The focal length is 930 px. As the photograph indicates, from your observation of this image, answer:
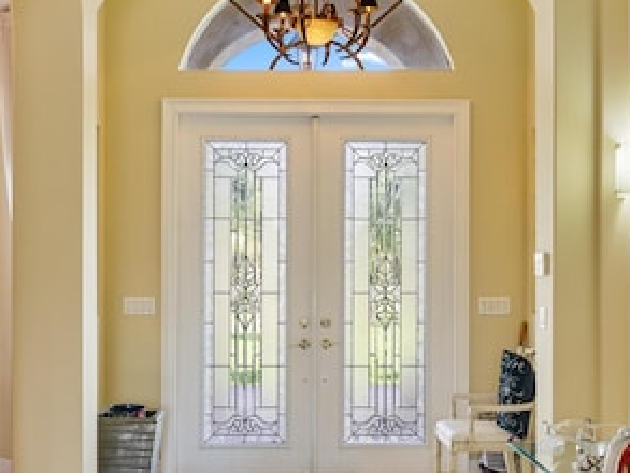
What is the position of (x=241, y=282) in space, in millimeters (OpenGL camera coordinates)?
(-473, -299, -6021)

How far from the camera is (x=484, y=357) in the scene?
5947mm

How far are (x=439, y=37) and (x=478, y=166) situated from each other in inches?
34.0

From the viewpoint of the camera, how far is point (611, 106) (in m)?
4.43

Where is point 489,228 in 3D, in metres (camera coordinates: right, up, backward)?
(1.12, 0.05, -5.96)

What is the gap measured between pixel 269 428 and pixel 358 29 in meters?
2.58

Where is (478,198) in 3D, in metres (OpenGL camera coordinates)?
(1.05, 0.24, -5.95)

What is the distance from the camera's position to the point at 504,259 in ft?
19.5

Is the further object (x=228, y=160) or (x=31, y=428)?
(x=228, y=160)

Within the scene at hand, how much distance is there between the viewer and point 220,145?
6022mm

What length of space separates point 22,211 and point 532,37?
3.35 meters

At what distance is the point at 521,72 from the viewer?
5940mm

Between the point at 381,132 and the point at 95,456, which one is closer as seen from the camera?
the point at 95,456

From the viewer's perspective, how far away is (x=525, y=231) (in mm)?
5924

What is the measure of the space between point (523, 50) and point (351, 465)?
9.45 ft

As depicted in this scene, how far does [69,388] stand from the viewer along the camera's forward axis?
447 cm

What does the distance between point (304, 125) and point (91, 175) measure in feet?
5.75

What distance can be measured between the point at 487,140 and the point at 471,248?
0.70 m

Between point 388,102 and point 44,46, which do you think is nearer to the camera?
point 44,46

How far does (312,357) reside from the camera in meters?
5.99

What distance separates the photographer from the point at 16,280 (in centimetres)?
448
